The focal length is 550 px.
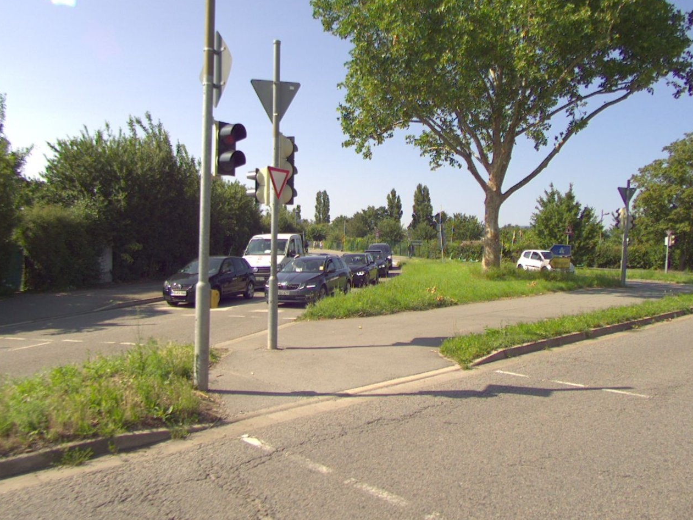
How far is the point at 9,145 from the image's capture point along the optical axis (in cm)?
1973

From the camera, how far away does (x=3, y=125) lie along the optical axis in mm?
20725

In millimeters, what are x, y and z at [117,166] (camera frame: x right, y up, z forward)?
(-8960, 3532, 20782)

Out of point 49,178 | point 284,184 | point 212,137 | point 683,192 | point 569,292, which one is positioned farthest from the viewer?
point 683,192

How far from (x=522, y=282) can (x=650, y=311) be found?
7.76 m

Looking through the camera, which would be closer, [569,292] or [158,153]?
[569,292]

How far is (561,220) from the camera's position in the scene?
50647 millimetres

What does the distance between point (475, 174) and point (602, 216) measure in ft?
114

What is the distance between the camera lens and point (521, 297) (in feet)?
57.6

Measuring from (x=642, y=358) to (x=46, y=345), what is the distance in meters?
9.93

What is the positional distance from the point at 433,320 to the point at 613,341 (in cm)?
358

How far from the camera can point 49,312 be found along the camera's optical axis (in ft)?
46.8

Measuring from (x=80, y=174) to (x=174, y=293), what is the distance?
750 cm

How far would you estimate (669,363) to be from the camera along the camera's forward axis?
26.2 ft

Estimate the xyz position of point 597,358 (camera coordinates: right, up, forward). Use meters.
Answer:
(3.73, -1.42, 8.43)

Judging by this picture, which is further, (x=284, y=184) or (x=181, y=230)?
(x=181, y=230)

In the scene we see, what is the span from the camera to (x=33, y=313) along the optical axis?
1393 centimetres

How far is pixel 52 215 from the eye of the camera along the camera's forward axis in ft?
57.6

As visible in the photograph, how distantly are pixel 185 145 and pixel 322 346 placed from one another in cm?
2230

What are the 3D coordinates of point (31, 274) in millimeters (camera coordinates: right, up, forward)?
(-10287, -458, 17176)

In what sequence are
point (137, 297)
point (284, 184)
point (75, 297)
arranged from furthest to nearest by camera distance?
point (137, 297)
point (75, 297)
point (284, 184)

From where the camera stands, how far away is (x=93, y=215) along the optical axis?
19194 mm

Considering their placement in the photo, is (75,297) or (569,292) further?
(569,292)
